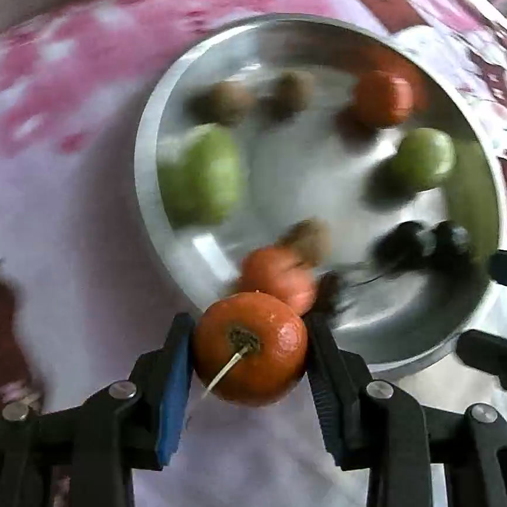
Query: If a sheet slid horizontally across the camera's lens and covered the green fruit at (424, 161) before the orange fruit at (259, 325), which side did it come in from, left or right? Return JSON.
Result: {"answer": "right"}
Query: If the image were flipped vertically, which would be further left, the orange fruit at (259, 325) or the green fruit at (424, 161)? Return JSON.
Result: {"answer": "the orange fruit"}
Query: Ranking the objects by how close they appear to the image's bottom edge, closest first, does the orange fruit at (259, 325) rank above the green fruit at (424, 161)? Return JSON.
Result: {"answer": "yes"}
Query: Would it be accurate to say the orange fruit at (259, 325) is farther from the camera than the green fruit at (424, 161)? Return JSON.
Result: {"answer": "no"}
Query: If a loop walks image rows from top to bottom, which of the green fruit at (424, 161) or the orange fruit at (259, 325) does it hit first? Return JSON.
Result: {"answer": "the green fruit"}
